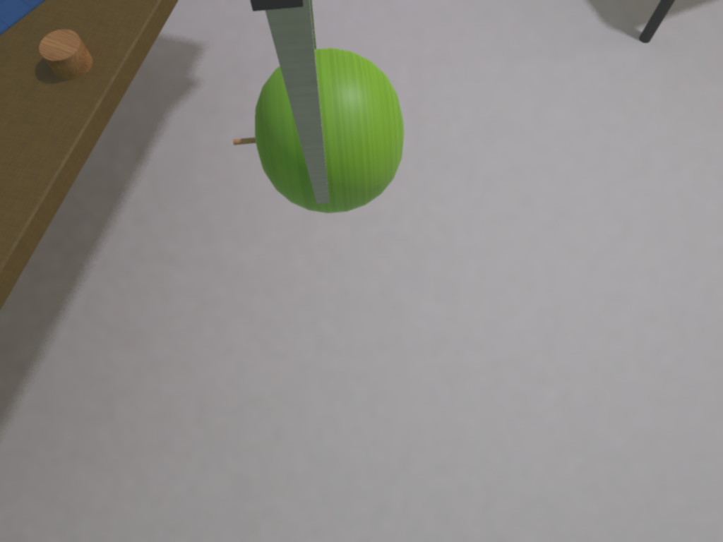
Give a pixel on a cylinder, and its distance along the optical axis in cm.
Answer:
[66,54], 56.1 cm

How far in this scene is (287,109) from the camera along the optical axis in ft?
0.696

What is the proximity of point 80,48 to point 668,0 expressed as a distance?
4.139 ft

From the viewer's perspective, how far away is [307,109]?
164 mm

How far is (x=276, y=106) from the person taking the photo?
8.45 inches

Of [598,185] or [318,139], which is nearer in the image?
[318,139]

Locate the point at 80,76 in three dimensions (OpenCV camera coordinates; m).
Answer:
(-0.293, -0.203, 0.584)

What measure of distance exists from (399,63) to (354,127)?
1243 millimetres

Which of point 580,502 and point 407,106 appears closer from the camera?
point 580,502

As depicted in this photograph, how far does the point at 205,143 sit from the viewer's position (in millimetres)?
1284

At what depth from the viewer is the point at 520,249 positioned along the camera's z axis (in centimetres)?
117.5

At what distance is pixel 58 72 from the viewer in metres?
0.574

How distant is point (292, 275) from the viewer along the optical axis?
1.158m

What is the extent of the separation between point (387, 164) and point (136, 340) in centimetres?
101.0

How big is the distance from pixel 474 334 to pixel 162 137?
2.715ft

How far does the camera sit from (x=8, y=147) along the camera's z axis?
0.552 m

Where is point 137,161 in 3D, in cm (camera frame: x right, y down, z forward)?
(-50.7, -24.8, 126.8)

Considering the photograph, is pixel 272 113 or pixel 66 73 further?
pixel 66 73
